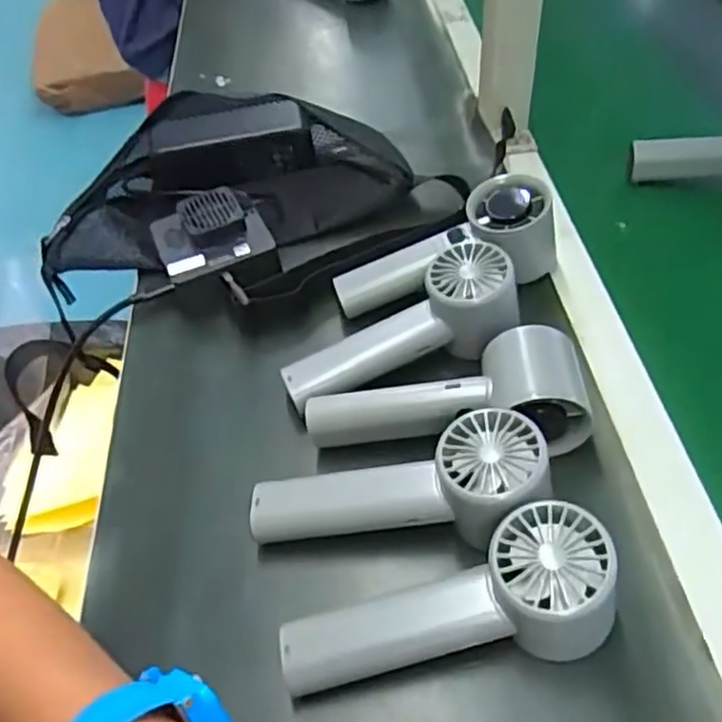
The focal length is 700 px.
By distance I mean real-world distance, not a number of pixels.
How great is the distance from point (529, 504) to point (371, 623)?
0.09 metres

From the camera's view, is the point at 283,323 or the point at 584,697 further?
the point at 283,323

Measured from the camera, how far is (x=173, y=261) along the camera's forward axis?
1.660 feet

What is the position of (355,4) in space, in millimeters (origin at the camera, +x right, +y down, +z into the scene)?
(-6, -450, 870)

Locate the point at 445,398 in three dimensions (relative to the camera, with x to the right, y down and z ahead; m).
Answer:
(0.048, 0.021, 0.390)

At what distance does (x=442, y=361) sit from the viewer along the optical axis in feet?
1.56

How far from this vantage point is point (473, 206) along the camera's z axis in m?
0.48

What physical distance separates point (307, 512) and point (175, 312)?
213 millimetres

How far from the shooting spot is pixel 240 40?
1112mm

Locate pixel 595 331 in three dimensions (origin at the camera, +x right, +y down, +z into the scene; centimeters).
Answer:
(15.5, -2.0, 44.8)

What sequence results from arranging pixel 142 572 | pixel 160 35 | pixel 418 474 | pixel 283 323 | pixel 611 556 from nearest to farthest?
pixel 611 556, pixel 418 474, pixel 142 572, pixel 283 323, pixel 160 35

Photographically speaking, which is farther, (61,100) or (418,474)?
(61,100)

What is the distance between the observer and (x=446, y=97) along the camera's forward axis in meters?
0.69

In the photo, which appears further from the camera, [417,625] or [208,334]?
[208,334]

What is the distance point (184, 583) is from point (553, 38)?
1.07 metres

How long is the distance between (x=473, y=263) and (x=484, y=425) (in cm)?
12.2

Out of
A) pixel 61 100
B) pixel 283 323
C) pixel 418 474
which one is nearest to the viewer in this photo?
pixel 418 474

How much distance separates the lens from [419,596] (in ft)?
1.07

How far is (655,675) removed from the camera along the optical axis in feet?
1.03

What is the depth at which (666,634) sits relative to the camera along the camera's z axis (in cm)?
32.4

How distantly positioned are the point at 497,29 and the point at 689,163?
0.648 feet

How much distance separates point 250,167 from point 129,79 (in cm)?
176.6

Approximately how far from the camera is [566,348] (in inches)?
15.45
